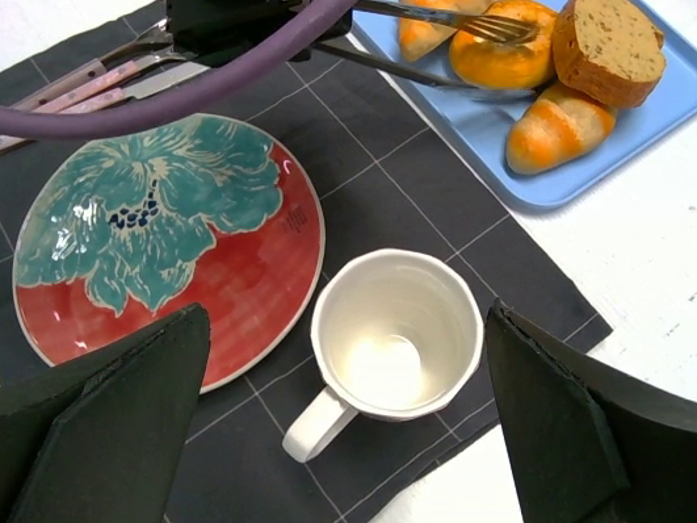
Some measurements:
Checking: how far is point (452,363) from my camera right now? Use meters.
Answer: 0.289 meters
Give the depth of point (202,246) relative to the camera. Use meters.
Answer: 0.383 meters
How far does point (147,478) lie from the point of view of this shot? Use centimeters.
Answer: 10.6 centimeters
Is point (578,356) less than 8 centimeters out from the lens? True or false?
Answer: false
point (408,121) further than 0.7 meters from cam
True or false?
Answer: false
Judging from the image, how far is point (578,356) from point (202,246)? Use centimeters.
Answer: 32.0 centimeters
